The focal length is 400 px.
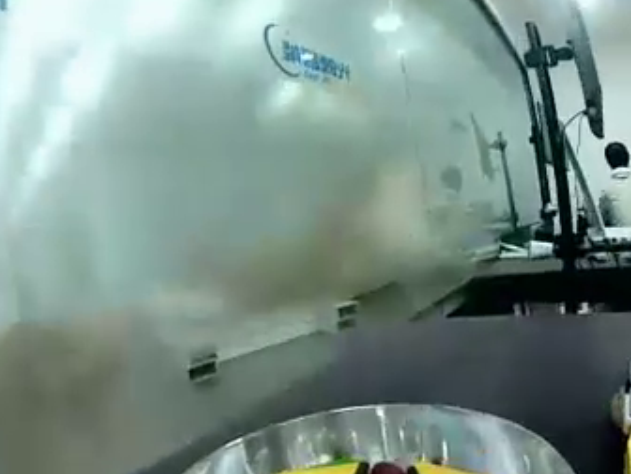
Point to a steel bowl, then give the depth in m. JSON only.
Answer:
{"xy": [524, 463], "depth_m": 0.158}

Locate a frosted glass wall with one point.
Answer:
[139,236]

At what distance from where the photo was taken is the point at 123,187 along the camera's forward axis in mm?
428

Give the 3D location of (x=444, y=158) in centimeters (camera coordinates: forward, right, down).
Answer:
(123.1, 40.9, -26.2)

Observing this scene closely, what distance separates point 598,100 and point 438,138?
0.589m

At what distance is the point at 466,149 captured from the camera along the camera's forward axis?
1.444m

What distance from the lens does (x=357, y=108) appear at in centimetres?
83.9

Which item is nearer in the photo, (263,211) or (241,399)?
(241,399)

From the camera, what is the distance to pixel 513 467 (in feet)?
0.534

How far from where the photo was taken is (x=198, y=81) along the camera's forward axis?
0.517 m

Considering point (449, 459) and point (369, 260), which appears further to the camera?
point (369, 260)

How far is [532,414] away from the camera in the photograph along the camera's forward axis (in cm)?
32.9

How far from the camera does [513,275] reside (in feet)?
3.798

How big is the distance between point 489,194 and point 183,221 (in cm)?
149.4

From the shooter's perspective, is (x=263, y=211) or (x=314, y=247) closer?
(x=263, y=211)

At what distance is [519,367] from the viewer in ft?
1.500

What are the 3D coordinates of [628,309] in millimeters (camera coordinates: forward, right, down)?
(885, 910, 184)

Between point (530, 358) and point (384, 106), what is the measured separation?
2.257ft

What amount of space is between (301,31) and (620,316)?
800mm
